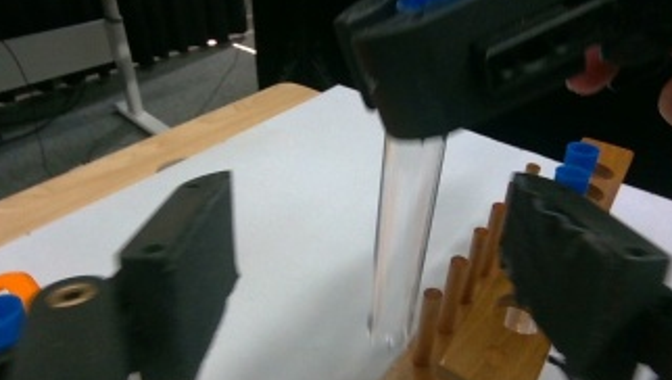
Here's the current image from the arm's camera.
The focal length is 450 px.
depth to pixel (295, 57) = 1544 mm
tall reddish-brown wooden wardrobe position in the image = not in the image
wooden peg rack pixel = (468, 353)
